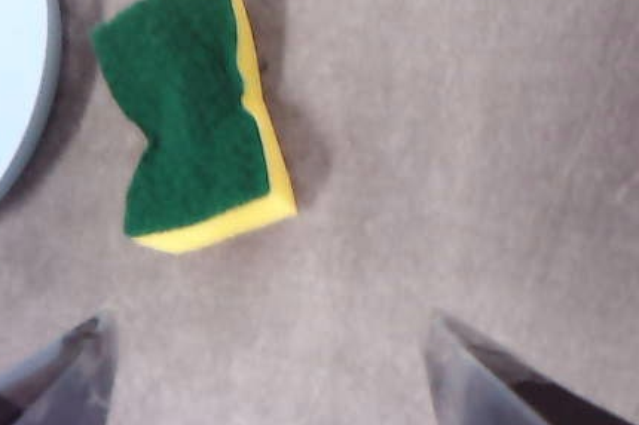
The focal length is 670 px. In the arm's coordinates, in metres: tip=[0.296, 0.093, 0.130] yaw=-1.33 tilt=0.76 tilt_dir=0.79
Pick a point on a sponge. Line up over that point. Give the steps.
Sponge: pixel (189, 112)
Where the gripper would land: (423, 352)
Gap right in the picture ≈ -0.077 m
Gap up in the picture ≈ 0.089 m
Picture right, in the arm's axes = (cos(yaw), sin(yaw)) = (cos(-1.33), sin(-1.33)) = (0.238, -0.971)
Picture up, in the arm's axes = (-sin(yaw), cos(yaw)) = (0.971, 0.238)
Move = gap right × picture right + gap up × picture up = -0.077 × (0.238, -0.971) + 0.089 × (0.971, 0.238) = (0.068, 0.096) m
Goal = tip + move = (0.296, 0.093) + (0.068, 0.096) = (0.364, 0.189) m
Length of the move = √(0.068² + 0.096²) = 0.118 m
Lined up already (within 0.02 m)? 0.118 ≥ 0.02, so no
